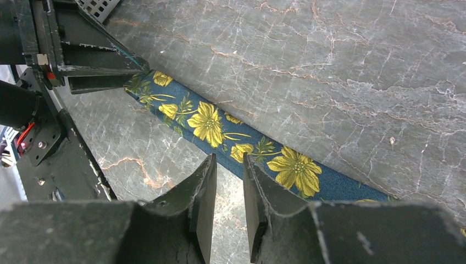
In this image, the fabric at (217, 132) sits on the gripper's left.
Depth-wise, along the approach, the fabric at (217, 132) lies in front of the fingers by 61 millimeters.
